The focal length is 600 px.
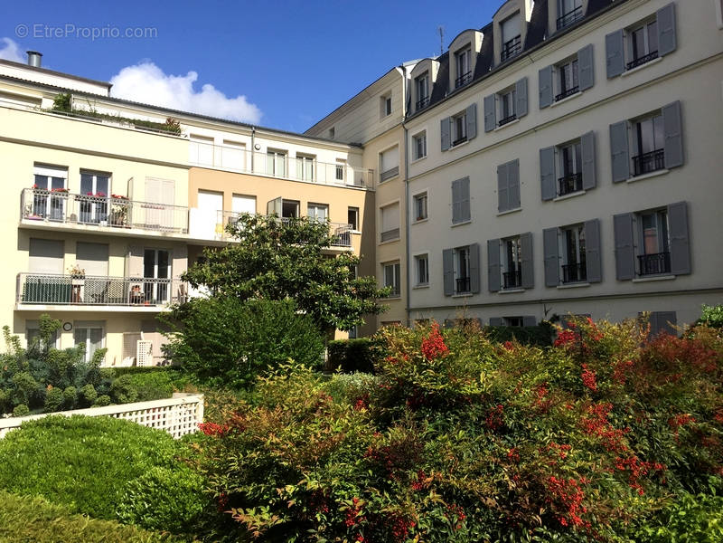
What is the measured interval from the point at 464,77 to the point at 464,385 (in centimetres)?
2466

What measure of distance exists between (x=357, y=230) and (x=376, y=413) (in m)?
26.6

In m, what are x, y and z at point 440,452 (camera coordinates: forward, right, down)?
(4.39, 0.58, 1.34)

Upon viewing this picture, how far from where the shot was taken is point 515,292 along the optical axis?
22.8m

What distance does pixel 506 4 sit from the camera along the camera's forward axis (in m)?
24.6

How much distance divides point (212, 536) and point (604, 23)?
20.6m

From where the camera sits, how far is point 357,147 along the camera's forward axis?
33.2m

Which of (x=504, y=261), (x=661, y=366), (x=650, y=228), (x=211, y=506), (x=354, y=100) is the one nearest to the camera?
(x=211, y=506)

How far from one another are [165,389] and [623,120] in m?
16.0

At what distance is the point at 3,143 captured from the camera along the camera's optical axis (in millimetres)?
22000

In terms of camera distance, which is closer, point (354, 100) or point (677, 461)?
point (677, 461)

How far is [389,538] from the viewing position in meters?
4.03

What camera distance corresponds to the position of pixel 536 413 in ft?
16.2

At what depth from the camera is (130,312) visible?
23.7 metres

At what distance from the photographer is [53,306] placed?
849 inches

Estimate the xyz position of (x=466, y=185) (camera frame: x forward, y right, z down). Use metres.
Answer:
(25.98, 4.60, -3.77)

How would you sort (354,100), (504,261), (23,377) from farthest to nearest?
(354,100) → (504,261) → (23,377)

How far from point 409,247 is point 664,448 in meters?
23.8

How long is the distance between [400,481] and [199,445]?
2.02 metres

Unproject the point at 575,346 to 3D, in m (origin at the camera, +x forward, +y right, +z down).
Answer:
(6.93, 2.49, 0.87)

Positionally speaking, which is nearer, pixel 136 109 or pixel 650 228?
pixel 650 228

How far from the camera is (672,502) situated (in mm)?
5023
